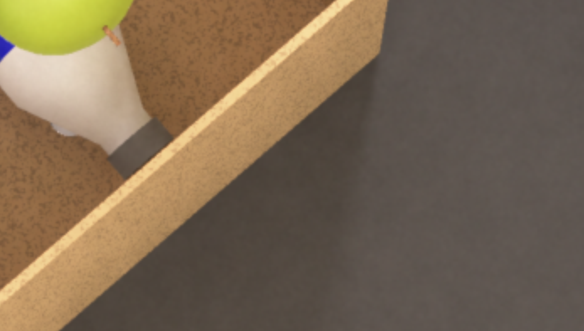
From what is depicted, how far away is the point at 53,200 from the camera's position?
999mm

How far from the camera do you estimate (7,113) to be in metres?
1.006

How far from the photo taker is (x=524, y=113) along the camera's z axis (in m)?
1.006

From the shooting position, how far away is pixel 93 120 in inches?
37.38

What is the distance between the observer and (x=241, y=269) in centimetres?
99.6
